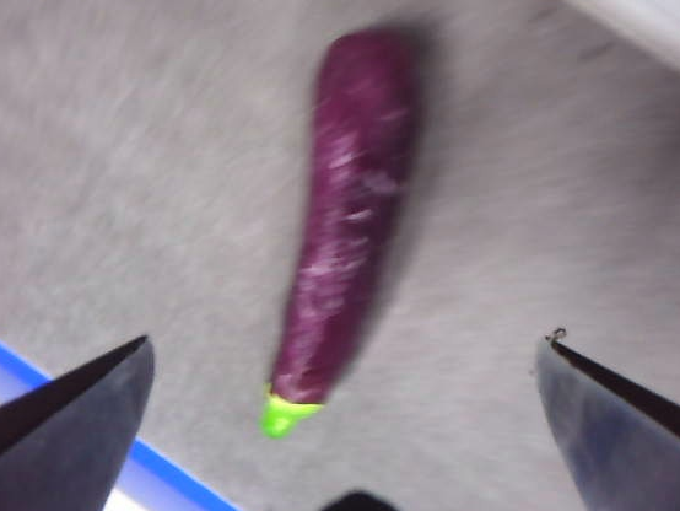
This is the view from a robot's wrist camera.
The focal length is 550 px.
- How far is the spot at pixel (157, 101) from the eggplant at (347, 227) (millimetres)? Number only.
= 101
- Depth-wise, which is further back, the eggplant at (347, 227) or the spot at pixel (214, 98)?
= spot at pixel (214, 98)
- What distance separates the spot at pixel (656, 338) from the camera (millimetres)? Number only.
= 219
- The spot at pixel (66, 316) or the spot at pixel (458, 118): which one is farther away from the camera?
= spot at pixel (66, 316)
